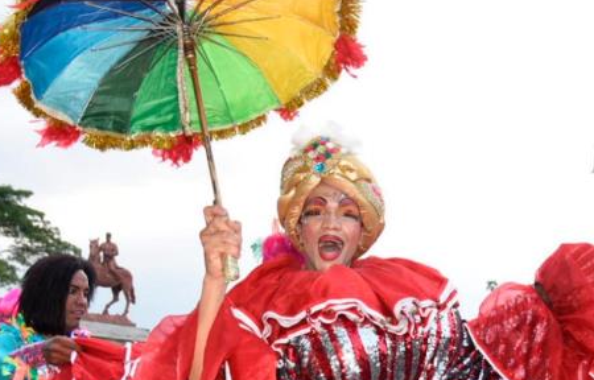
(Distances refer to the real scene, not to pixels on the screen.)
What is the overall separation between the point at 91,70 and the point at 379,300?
1349mm

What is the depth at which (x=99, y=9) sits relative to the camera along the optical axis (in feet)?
9.84

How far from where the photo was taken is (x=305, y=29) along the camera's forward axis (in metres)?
3.26

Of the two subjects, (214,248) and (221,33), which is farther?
(221,33)

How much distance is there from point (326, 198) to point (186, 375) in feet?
2.89

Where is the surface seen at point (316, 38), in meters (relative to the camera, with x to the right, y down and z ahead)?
(0.07, -0.57, 3.29)

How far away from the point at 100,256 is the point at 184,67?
15427 mm

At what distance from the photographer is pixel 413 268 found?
2.97 metres

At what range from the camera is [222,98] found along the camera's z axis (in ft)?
11.0

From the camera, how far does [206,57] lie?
327cm

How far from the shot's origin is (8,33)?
2916mm

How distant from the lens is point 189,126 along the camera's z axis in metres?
3.29

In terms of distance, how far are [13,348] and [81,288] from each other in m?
0.44

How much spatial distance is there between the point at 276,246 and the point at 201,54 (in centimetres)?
76

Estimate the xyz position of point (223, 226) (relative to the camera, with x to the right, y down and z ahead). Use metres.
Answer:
(-0.21, 0.10, 2.51)

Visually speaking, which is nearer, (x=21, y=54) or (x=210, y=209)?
(x=210, y=209)

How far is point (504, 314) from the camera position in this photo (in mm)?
2780

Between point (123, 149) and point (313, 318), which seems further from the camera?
point (123, 149)

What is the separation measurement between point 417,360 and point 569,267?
0.61 metres

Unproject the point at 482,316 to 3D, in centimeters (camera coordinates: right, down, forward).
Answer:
(60, 41, 276)

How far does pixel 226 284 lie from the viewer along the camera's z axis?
2.45 metres
